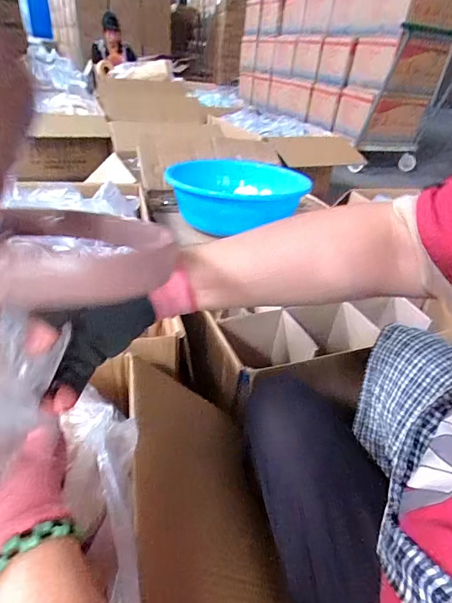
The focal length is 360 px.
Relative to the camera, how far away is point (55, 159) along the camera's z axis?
1894mm

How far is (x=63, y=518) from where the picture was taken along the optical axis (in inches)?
10.02

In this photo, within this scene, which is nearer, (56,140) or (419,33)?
(56,140)

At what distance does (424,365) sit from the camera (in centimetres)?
50.5

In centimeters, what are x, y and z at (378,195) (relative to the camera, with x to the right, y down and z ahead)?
(46.0, -32.1, 109.7)

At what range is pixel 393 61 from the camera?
7.203ft

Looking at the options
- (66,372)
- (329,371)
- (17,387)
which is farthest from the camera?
(329,371)

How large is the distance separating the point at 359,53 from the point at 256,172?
1.864 metres

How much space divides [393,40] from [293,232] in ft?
7.893

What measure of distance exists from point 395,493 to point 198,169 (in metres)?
0.956

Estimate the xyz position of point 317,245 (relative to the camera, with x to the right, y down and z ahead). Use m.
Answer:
(0.071, -0.043, 0.283)

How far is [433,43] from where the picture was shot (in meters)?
2.190

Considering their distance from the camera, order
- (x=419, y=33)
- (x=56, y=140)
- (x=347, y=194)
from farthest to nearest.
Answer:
(x=419, y=33) > (x=56, y=140) > (x=347, y=194)

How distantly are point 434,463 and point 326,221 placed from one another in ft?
0.633

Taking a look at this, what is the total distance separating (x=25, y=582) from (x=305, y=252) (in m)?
0.282

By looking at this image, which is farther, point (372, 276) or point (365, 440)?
point (365, 440)

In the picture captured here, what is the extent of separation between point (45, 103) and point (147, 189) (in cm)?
125.6

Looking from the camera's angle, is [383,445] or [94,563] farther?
[383,445]

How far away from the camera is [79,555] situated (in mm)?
243

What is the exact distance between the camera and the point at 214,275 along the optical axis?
0.280 metres

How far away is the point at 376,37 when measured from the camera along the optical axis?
208.3cm

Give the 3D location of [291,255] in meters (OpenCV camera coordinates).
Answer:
(0.052, -0.036, 0.284)

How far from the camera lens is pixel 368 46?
2166mm
